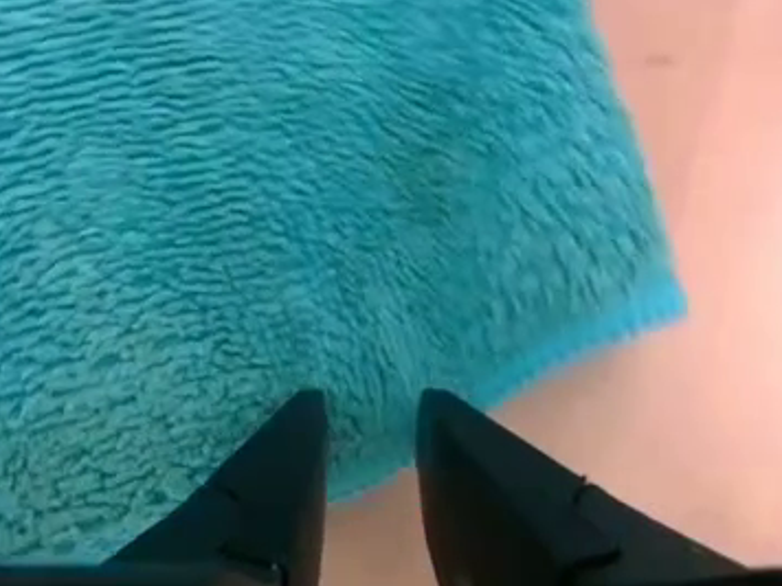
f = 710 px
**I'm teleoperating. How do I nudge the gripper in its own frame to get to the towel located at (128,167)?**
left 0.037 m; up 0.038 m; forward 0.015 m

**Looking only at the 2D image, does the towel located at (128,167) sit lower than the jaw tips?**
no

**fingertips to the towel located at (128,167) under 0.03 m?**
no

